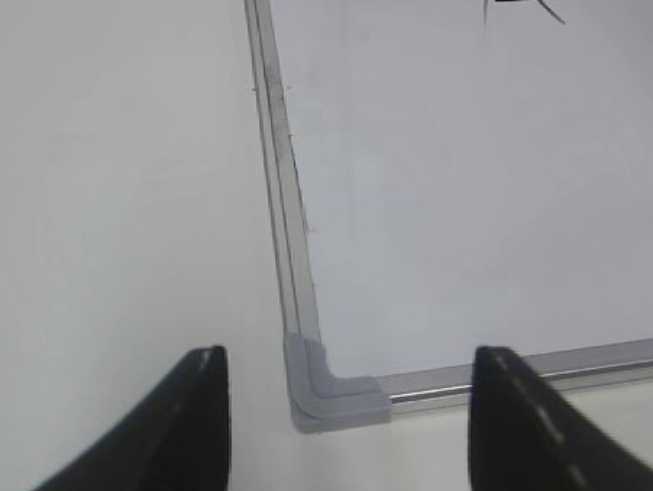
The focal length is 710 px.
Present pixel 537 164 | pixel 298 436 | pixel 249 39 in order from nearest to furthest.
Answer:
pixel 298 436 < pixel 537 164 < pixel 249 39

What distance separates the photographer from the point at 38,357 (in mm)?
376

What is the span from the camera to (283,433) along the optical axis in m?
0.348

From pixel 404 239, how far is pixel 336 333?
0.071 meters

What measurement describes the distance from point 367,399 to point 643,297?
157 mm

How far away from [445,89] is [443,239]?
12.4 centimetres

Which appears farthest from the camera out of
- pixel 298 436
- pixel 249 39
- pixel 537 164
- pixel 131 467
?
pixel 249 39

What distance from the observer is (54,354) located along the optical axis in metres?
0.376

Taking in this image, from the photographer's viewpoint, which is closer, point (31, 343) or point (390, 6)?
point (31, 343)

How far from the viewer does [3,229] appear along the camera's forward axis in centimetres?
42.4

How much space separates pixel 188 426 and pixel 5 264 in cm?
35.4

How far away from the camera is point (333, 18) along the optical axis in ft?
1.709

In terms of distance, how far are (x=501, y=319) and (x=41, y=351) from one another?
0.241 metres

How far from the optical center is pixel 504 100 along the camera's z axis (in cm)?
46.6

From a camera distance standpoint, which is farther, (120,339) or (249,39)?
(249,39)

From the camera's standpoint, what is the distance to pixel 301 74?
1.599 ft

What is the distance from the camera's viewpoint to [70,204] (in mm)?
433

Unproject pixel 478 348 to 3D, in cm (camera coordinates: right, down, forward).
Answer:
(7.7, 5.2, 36.6)

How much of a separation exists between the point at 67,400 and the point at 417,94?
283 millimetres

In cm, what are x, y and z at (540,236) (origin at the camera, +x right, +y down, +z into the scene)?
(12.1, -0.5, 40.4)

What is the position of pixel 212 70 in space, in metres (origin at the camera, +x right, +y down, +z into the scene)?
(-0.081, -0.124, 0.498)

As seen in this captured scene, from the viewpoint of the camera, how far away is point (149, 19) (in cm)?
53.3

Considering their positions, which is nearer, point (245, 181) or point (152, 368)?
point (152, 368)
